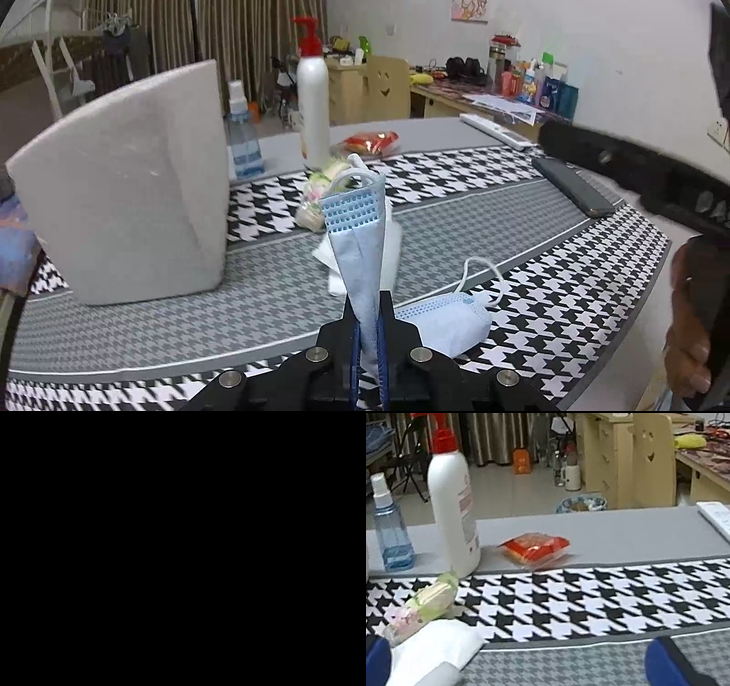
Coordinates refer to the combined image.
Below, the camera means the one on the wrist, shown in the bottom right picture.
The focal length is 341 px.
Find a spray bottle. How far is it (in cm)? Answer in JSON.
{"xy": [389, 533], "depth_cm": 41.7}
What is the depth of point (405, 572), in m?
0.431
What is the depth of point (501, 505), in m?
2.707
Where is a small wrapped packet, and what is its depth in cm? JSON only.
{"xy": [423, 605], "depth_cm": 30.6}
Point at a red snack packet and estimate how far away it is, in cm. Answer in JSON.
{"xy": [536, 548], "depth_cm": 40.6}
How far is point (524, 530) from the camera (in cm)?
50.9
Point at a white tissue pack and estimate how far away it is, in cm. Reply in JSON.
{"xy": [428, 666], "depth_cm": 26.6}
